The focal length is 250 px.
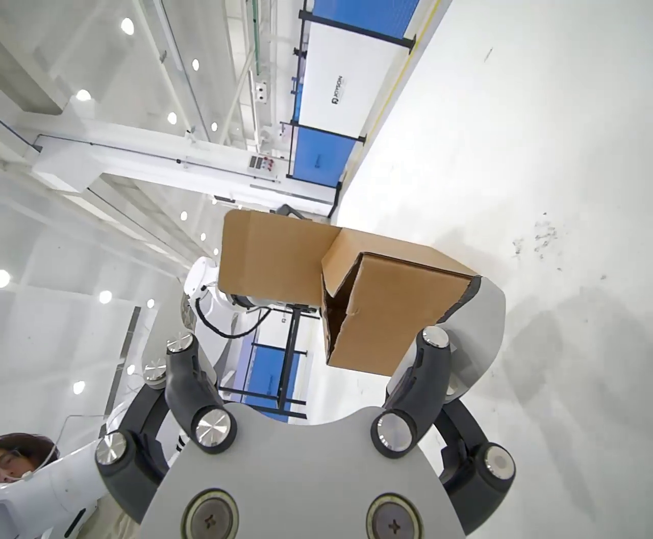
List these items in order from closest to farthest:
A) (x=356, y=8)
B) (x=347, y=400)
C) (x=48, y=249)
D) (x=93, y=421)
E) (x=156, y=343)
(x=156, y=343) → (x=347, y=400) → (x=356, y=8) → (x=48, y=249) → (x=93, y=421)

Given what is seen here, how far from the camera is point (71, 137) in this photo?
251.0cm

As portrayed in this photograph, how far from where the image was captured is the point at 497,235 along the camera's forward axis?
14.0 centimetres

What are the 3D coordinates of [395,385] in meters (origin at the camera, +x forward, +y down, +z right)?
(0.079, 0.038, 0.026)

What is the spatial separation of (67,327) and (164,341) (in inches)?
172.26

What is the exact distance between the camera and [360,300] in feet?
0.440

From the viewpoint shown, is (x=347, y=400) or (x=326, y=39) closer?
(x=347, y=400)

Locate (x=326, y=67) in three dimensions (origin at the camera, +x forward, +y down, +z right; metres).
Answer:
(2.683, -2.319, 0.152)

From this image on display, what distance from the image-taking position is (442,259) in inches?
6.09

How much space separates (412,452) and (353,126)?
3.751 metres

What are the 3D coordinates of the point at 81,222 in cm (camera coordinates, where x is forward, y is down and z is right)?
(318.9, -64.3, -309.6)

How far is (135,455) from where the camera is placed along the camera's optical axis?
0.064 metres

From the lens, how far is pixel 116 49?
2.895 m

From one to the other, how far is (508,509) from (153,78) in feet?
17.273

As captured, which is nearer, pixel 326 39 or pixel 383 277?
pixel 383 277

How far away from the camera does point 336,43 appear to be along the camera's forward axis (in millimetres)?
2464

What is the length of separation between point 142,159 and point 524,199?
3981 millimetres

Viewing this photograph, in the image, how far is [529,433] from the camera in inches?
3.90

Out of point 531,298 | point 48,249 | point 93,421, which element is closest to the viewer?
point 531,298

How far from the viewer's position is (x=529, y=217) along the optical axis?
0.120 metres

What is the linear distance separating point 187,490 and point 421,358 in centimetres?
6.6

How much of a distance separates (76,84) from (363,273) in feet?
13.953

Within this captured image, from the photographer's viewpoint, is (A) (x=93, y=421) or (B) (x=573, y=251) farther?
(A) (x=93, y=421)
